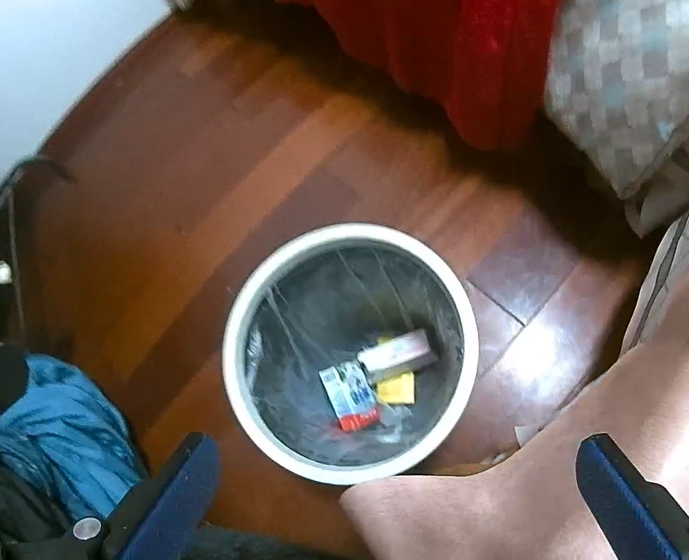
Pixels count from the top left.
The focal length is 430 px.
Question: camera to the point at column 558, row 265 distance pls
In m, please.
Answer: 0.618 m.

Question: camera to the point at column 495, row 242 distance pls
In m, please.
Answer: 0.662 m.

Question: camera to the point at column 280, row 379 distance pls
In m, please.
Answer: 0.473 m.

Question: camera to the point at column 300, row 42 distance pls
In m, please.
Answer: 0.992 m.

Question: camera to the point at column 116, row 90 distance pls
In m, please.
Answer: 1.216 m.

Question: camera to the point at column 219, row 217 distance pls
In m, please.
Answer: 0.847 m.

